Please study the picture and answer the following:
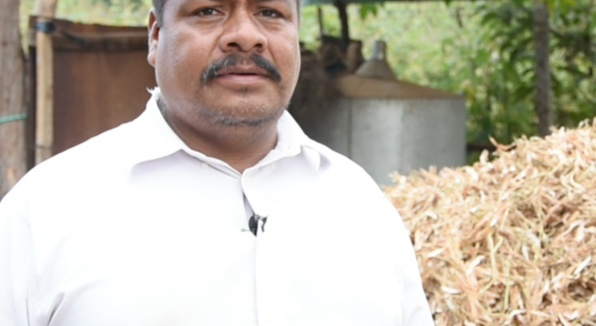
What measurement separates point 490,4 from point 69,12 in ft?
27.4

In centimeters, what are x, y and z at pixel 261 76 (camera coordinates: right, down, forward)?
(-7, -16, 159)

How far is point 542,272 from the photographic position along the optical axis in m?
2.95

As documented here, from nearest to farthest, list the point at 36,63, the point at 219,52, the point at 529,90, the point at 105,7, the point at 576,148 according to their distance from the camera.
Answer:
the point at 219,52
the point at 576,148
the point at 36,63
the point at 529,90
the point at 105,7

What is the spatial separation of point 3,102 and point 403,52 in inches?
371

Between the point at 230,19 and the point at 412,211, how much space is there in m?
2.34

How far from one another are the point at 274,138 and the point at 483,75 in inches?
362

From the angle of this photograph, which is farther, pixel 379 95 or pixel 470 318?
pixel 379 95

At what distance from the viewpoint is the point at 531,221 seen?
10.5 ft

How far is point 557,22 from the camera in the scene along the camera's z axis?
33.4 feet

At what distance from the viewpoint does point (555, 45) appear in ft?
32.8

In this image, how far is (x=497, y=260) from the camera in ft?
10.1

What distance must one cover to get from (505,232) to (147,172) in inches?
76.1

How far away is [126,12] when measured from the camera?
17.4 metres

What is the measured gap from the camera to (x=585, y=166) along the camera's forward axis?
11.2 ft

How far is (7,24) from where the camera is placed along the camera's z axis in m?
4.83

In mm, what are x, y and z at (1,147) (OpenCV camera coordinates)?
(-1629, -85, 4857)

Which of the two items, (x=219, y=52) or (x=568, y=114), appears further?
(x=568, y=114)

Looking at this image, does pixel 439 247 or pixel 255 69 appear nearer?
pixel 255 69

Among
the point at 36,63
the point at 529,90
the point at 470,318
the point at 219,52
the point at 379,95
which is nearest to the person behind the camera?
the point at 219,52

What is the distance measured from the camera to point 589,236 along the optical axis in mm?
3007

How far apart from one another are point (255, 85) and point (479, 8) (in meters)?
9.26

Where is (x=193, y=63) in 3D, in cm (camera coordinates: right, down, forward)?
(-19, -18, 157)
